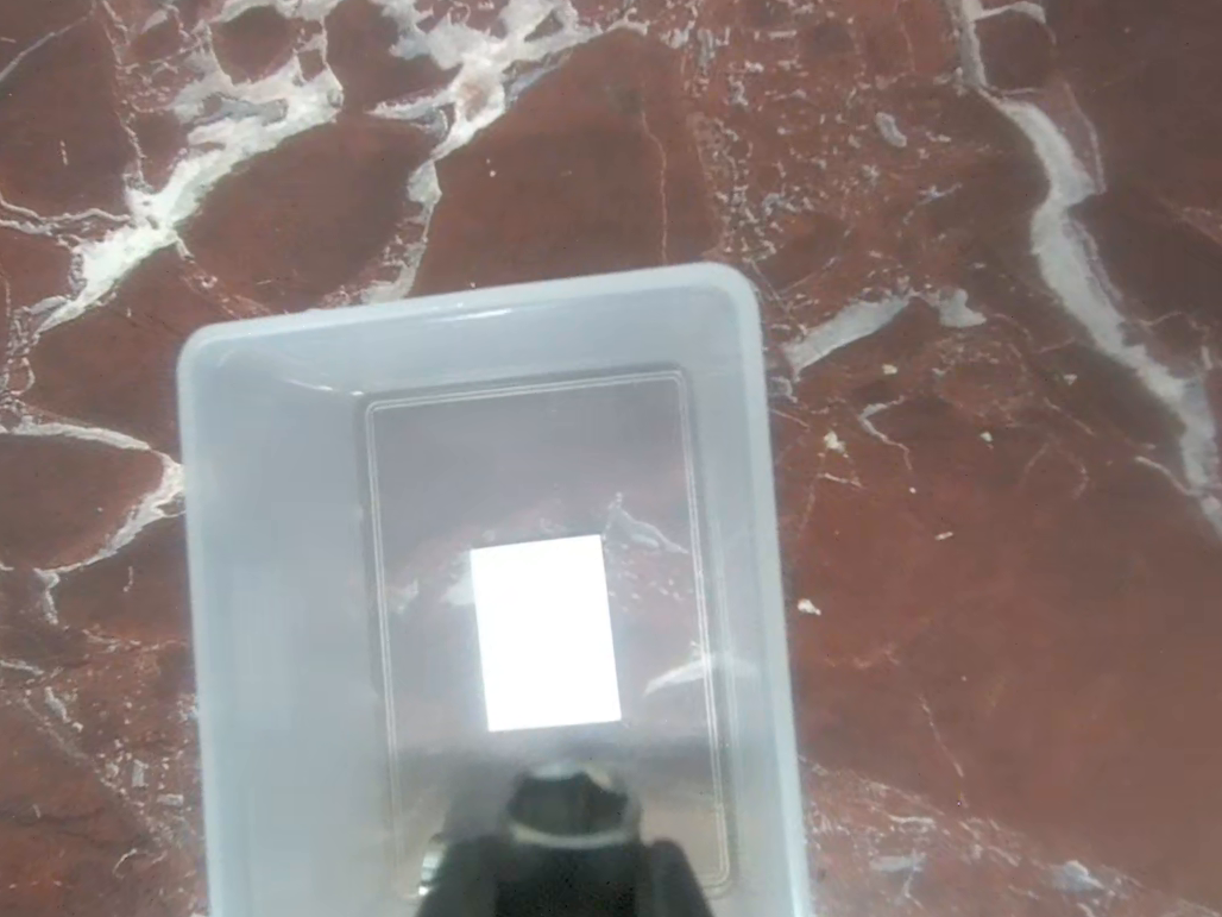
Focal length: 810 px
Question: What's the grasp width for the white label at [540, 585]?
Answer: My estimate is 3.5 cm.

